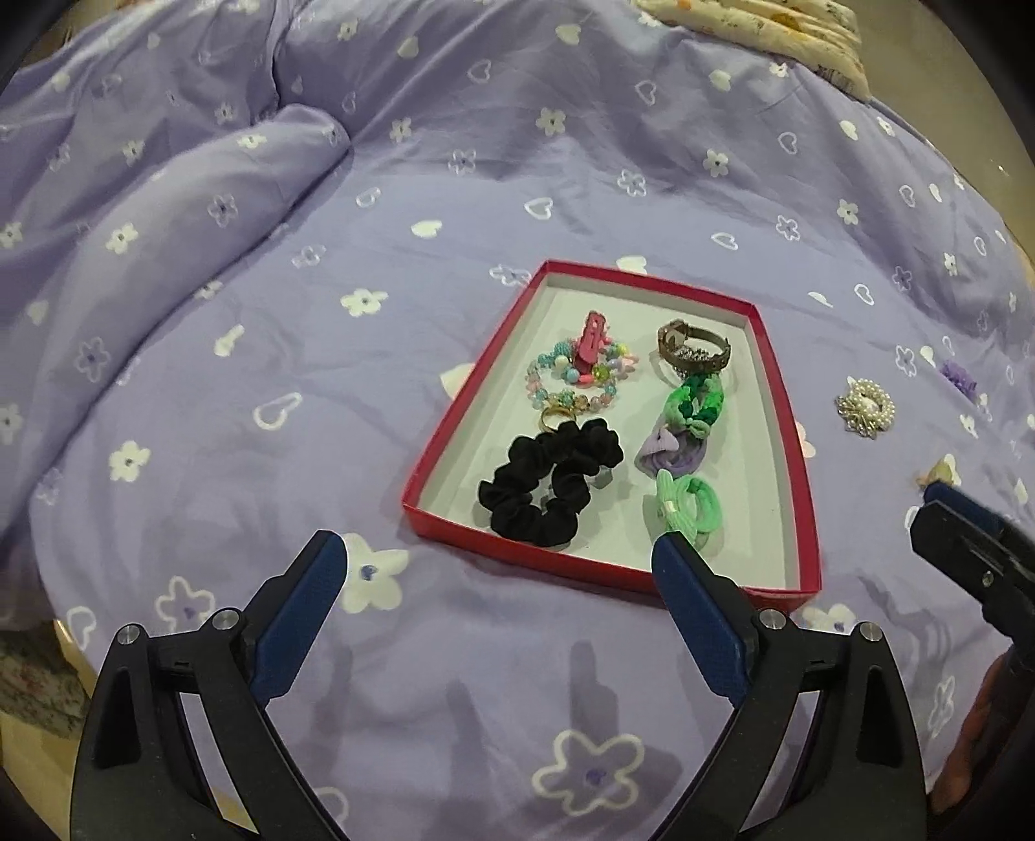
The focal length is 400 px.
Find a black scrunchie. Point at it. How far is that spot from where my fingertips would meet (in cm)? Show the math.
Where the fingertips would meet: at (498, 530), depth ≈ 13.1 cm
Black scrunchie: at (576, 453), depth ≈ 20.2 cm
Ahead = object depth − fingertip depth = 20.2 − 13.1 = 7.1 cm
Right of the fingertips ≈ 4.0 cm
Down from the fingertips ≈ -2.1 cm
Total distance = √(ahead² + right² + down²) = √(7.1² + 4.0² + (-2.1)²) = 8.4 cm
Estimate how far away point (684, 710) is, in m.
0.123
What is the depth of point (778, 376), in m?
0.243
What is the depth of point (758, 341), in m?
0.289
